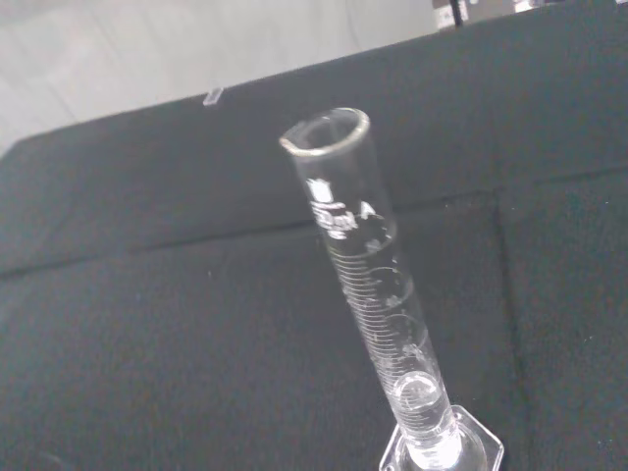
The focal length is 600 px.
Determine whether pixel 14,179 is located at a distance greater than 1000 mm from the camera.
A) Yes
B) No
B
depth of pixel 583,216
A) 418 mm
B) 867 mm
A
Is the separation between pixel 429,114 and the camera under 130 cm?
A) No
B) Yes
B
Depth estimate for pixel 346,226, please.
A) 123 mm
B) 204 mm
B
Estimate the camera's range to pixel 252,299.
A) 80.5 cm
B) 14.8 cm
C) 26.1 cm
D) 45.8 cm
D
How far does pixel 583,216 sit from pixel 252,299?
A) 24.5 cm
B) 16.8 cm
A
